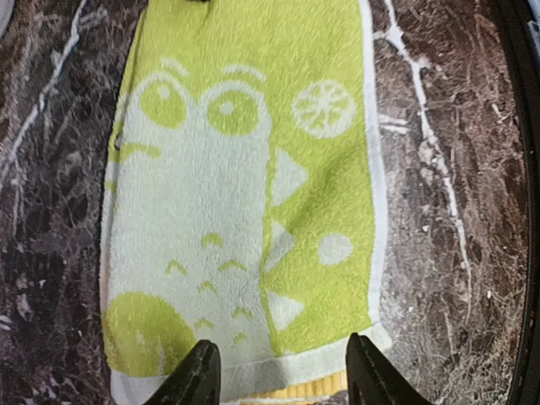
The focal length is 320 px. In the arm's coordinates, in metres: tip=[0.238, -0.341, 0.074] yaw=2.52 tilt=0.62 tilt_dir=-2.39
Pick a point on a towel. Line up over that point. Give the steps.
Towel: pixel (244, 231)
Where the gripper would land: (270, 323)
Error right in the picture ≈ -0.012 m
Error up in the picture ≈ 0.042 m
Picture right, in the arm's axes = (cos(yaw), sin(yaw)) = (cos(2.52), sin(2.52)) = (-0.813, 0.582)
Picture up, in the arm's axes = (-sin(yaw), cos(yaw)) = (-0.582, -0.813)
Move = error right × picture right + error up × picture up = -0.012 × (-0.813, 0.582) + 0.042 × (-0.582, -0.813) = (-0.015, -0.041) m
Goal = tip + move = (0.238, -0.341) + (-0.015, -0.041) = (0.223, -0.382) m
Length of the move = √((-0.015)² + (-0.041)²) = 0.044 m
Lined up to begin with (within 0.02 m)? 0.044 ≥ 0.02, so no
